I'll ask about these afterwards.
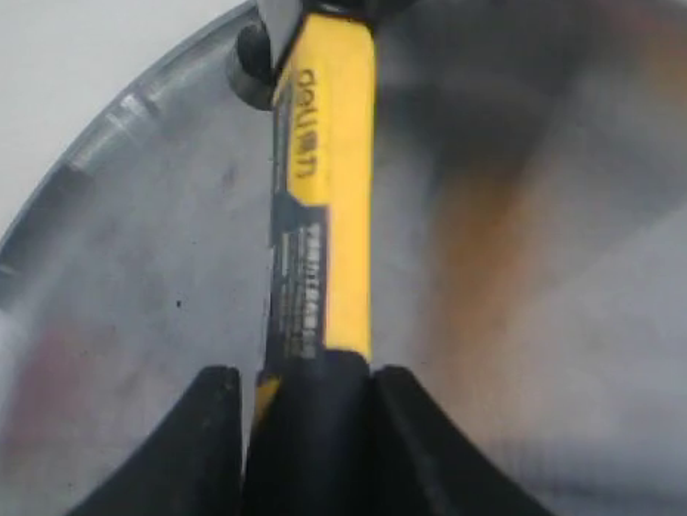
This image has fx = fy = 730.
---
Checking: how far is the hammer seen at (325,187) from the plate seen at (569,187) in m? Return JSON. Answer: {"estimate_m": 0.070}
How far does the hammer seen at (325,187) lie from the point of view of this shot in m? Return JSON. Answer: {"estimate_m": 0.108}
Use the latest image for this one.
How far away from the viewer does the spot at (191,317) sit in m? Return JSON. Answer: {"estimate_m": 0.202}
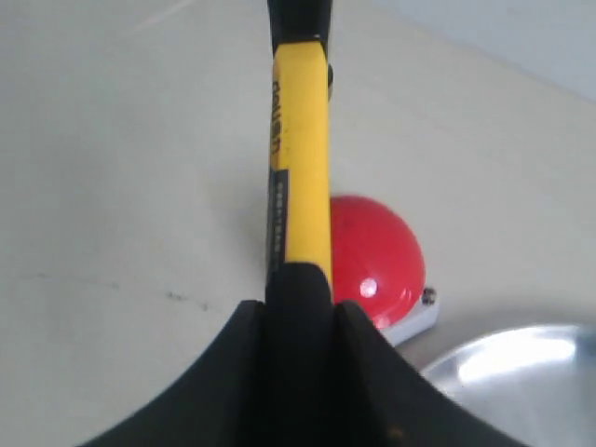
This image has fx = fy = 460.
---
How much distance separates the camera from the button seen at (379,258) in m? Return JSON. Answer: {"estimate_m": 0.252}
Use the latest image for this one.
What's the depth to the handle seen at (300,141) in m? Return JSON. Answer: {"estimate_m": 0.113}
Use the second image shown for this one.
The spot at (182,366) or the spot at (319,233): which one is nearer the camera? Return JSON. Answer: {"estimate": "spot at (319,233)"}
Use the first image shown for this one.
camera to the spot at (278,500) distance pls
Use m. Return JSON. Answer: {"estimate_m": 0.097}
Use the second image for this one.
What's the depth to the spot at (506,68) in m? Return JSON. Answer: {"estimate_m": 0.428}
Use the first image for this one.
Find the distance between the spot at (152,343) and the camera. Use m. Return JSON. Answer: {"estimate_m": 0.206}
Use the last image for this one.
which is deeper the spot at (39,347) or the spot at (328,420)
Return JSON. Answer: {"estimate": "spot at (39,347)"}
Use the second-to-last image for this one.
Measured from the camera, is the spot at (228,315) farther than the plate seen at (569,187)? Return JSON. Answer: {"estimate": true}
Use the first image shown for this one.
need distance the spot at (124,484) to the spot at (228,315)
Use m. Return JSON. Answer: {"estimate_m": 0.115}
